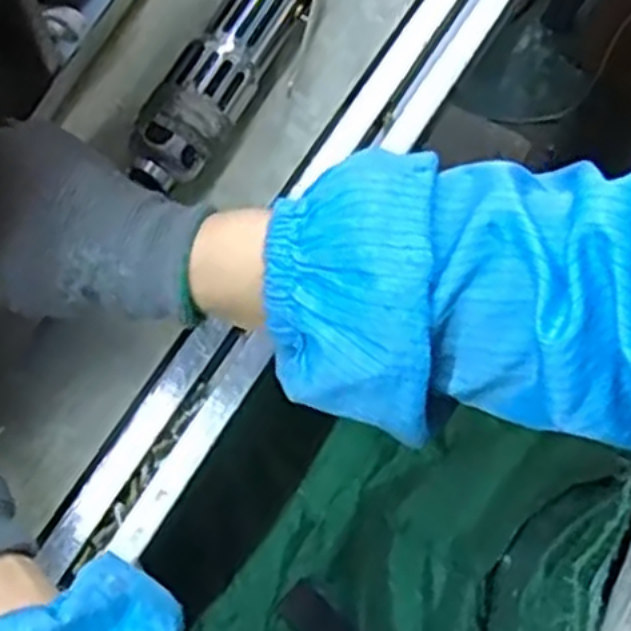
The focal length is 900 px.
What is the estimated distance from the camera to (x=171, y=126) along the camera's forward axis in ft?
1.379

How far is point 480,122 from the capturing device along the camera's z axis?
3.724 ft

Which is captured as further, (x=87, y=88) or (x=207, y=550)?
(x=207, y=550)

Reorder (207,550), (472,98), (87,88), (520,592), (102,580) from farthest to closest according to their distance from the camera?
(472,98), (207,550), (87,88), (520,592), (102,580)

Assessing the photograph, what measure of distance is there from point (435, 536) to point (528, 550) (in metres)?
0.063

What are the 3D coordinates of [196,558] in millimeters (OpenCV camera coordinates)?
(-77, 155, 591)

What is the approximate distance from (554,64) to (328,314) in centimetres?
108.1

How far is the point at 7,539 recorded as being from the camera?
0.340 m

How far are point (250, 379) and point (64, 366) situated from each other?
8.9cm

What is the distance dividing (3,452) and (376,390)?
7.41 inches

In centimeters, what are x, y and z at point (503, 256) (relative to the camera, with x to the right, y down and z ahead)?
(6.8, -2.2, 33.0)

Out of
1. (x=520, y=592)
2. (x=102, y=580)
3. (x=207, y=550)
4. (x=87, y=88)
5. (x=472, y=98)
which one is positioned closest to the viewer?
(x=102, y=580)

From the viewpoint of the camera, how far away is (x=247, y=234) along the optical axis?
347mm

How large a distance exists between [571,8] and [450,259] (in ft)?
3.372

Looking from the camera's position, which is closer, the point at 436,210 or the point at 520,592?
the point at 436,210

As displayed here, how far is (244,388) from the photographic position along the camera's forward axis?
442mm

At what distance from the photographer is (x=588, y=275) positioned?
0.316m

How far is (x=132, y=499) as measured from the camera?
43.4 centimetres

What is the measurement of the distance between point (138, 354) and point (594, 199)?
22.5 cm

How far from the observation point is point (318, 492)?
1.933 ft

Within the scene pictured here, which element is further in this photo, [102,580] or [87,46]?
[87,46]

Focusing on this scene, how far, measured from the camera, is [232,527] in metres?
0.604

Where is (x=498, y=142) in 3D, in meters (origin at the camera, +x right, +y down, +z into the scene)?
(0.231, -0.221, 1.145)
